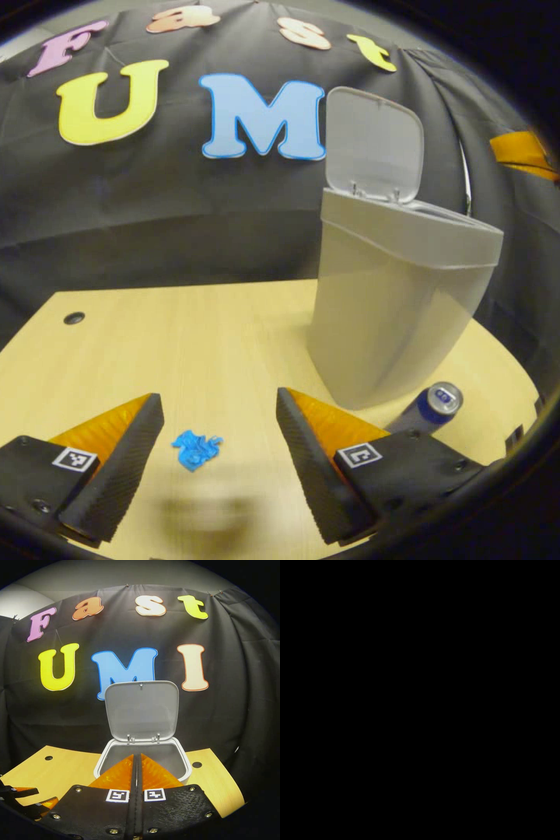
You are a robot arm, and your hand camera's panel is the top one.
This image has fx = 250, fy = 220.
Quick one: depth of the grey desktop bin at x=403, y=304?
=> Roughly 0.209 m from the viewpoint.
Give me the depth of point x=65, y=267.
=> The depth is 0.497 m.
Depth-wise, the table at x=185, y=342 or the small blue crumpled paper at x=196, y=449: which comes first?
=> The small blue crumpled paper is closest.
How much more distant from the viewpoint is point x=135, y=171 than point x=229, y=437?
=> The gap is 0.230 m.
